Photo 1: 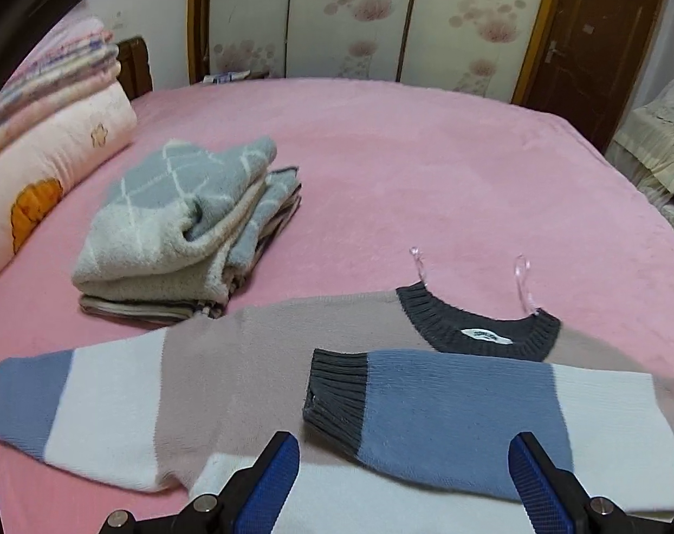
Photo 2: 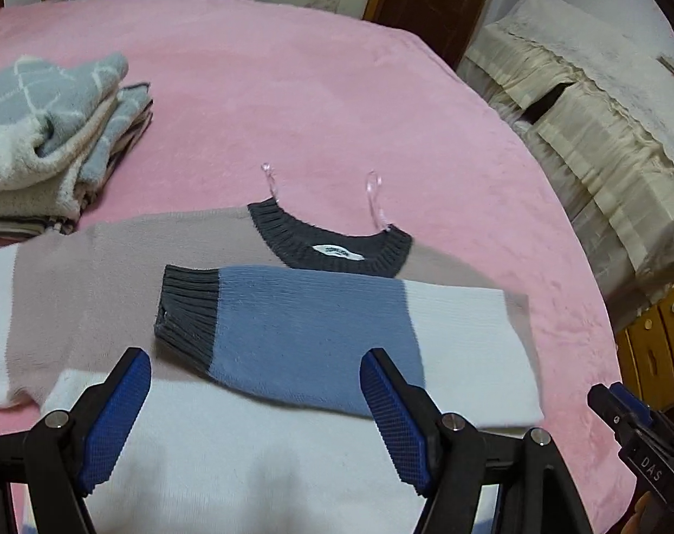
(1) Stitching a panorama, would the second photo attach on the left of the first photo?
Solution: no
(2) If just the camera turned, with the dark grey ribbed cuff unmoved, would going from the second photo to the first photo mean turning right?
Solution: no
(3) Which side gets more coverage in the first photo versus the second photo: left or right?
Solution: left
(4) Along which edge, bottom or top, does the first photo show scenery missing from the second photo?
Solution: top
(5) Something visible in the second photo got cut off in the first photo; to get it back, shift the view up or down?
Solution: down
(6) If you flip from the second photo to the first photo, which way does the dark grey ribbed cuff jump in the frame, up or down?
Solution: down
